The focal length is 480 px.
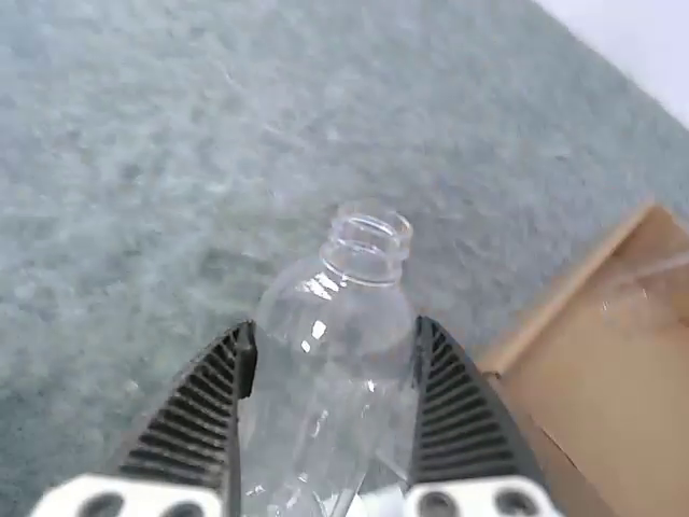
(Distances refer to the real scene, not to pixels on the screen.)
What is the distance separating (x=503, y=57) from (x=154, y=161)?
1.036 ft

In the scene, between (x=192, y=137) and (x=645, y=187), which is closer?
(x=192, y=137)

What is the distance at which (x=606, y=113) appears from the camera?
44.6cm

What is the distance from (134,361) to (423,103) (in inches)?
10.73

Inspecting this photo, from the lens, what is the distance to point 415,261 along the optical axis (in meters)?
0.323

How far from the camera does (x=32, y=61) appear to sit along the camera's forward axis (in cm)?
29.5

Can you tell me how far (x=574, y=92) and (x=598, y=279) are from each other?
18.4 centimetres

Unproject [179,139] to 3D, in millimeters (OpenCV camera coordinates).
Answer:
(-107, -73, 299)

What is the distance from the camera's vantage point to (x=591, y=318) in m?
0.361

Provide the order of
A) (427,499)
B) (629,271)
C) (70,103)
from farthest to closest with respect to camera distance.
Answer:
1. (629,271)
2. (70,103)
3. (427,499)

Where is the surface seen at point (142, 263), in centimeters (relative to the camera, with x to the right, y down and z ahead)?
(-11.4, 0.2, 26.3)

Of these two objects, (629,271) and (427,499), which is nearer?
(427,499)

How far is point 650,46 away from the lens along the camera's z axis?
0.473 metres

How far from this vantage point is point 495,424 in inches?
3.68

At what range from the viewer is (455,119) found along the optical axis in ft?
1.263

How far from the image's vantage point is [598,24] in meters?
0.483
